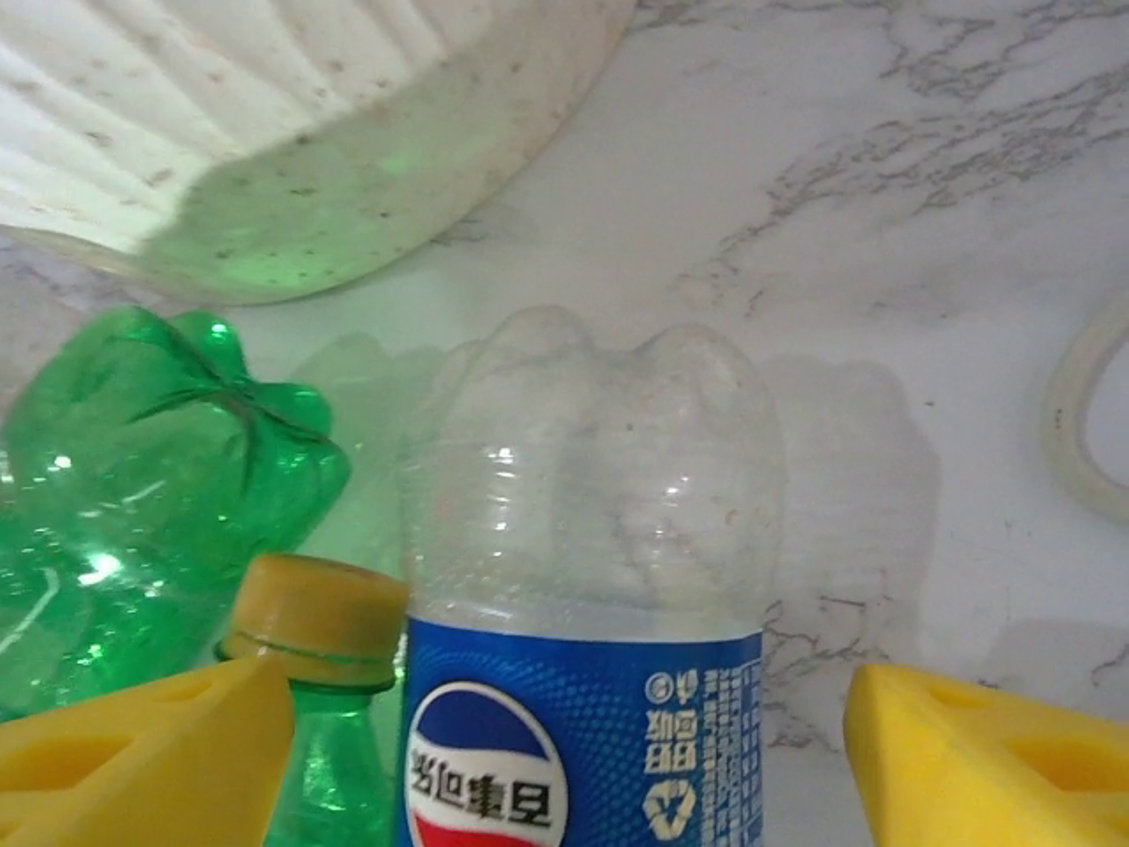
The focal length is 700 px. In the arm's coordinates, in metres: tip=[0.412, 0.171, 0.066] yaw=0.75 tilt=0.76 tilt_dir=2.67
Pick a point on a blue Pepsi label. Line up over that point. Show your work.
Blue Pepsi label: pixel (591, 724)
Where the gripper would land: (568, 697)
Offset right in the picture ~ 0.006 m
Offset up in the picture ~ -0.003 m
Picture right, in the arm's axes = (cos(yaw), sin(yaw)) = (cos(0.75), sin(0.75)) = (0.732, 0.682)
Picture up, in the arm's axes = (-sin(yaw), cos(yaw)) = (-0.682, 0.732)
Move = offset right * picture right + offset up * picture up = 0.006 * (0.732, 0.682) + (-0.003) * (-0.682, 0.732) = (0.006, 0.002) m
Goal = tip + move = (0.412, 0.171) + (0.006, 0.002) = (0.418, 0.173) m
Distance to move = sqrt(0.006**2 + 0.002**2) = 0.006 m
Lined up to begin with (within 0.02 m)? 0.006 < 0.02, so yes
